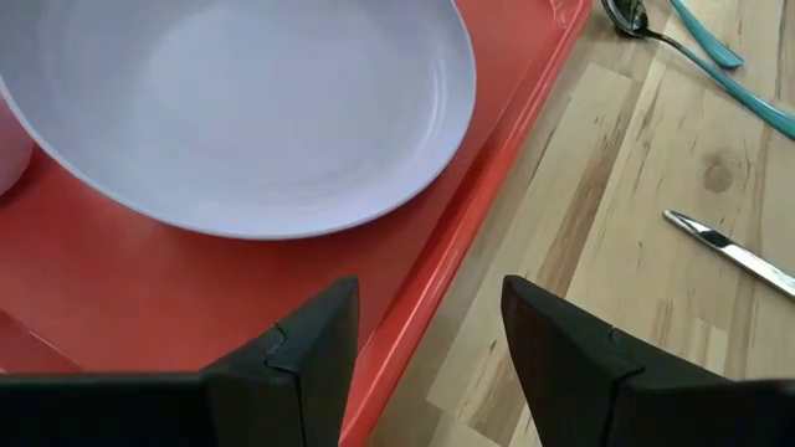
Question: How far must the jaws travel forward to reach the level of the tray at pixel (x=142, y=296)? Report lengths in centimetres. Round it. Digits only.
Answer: 8

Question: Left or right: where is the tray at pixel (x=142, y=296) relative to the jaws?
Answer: left

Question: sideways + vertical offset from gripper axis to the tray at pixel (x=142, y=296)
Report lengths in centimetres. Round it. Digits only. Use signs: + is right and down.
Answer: [-14, 5]

